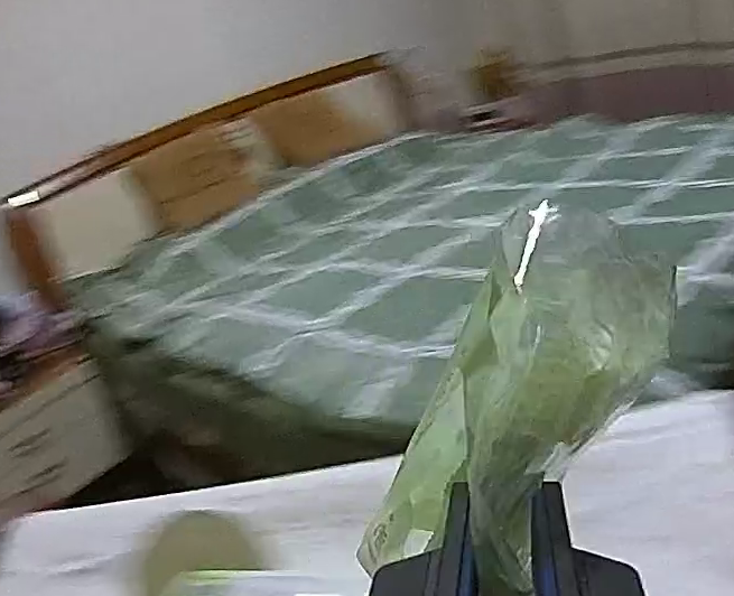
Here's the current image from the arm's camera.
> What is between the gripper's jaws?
A translucent green plastic wrapper
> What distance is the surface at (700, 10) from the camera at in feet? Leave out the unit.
8.4
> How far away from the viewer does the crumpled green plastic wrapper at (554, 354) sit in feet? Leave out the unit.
0.4
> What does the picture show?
A dark gripper holds a crumpled, translucent green plastic wrapper above a white surface, with a bed behind it in a blurry room.
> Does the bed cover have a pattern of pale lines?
Yes, pale lines cross the bed cover.
